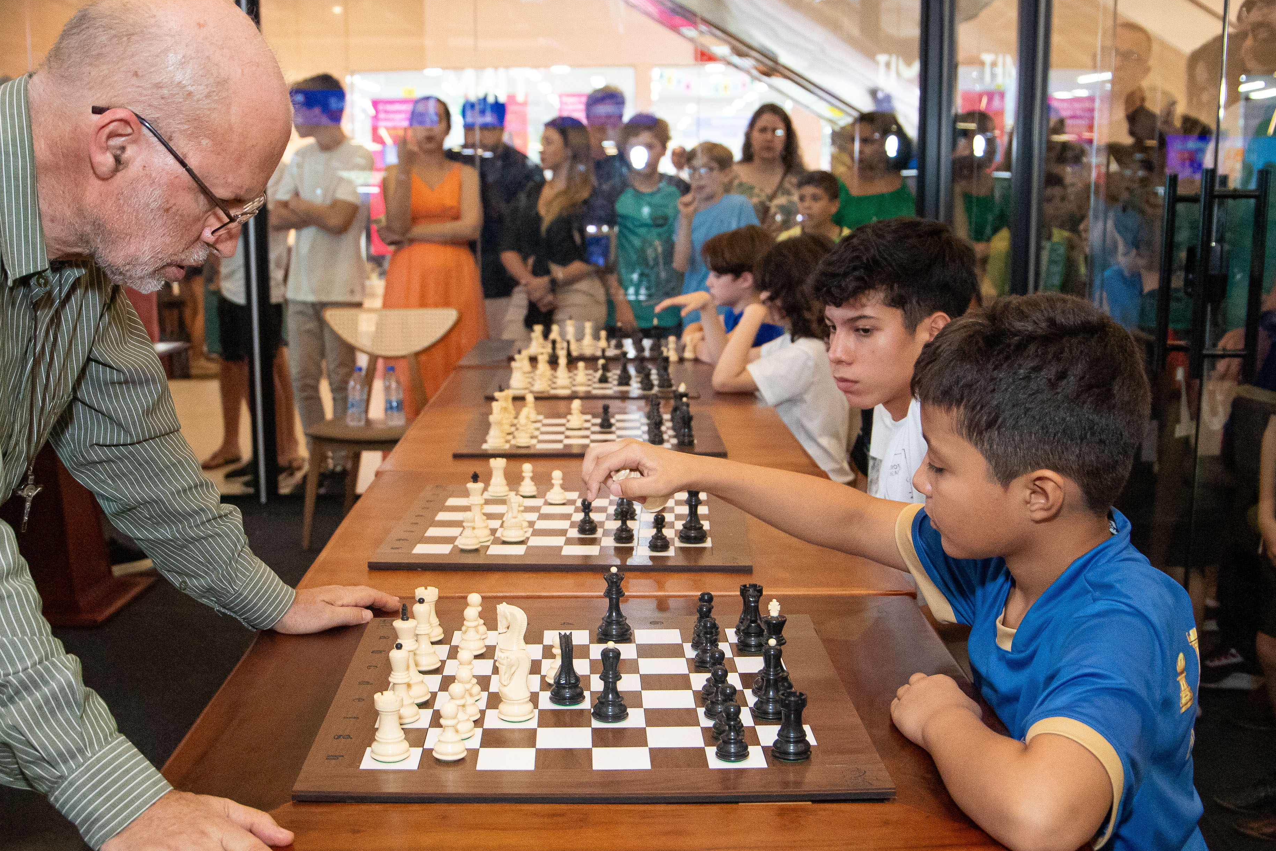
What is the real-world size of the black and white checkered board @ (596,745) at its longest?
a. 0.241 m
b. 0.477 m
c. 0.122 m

b.

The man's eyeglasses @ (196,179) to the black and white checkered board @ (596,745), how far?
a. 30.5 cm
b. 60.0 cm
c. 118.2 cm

b.

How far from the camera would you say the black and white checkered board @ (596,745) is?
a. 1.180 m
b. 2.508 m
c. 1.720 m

c.

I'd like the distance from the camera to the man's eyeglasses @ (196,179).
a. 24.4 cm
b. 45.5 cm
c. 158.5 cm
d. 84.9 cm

c.

